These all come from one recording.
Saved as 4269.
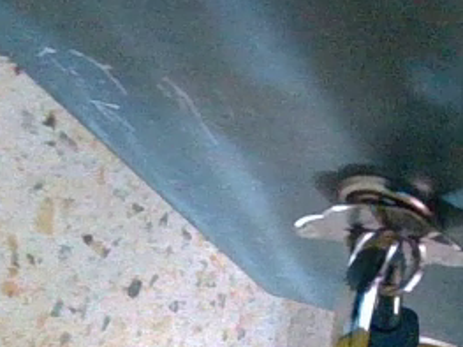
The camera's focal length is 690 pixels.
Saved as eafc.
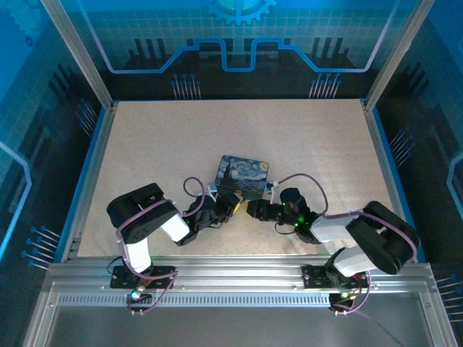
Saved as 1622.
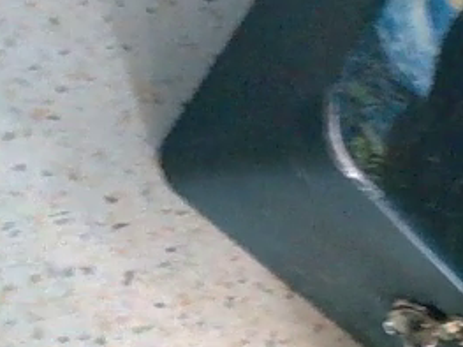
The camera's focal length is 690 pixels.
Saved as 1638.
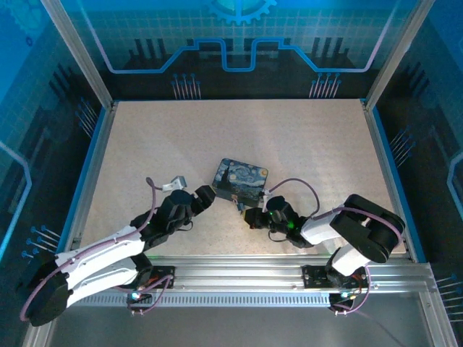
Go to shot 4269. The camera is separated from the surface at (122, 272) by 4.5 inches.
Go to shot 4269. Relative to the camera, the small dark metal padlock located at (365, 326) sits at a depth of 3.2 inches.
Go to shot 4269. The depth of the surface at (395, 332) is 3.4 inches.
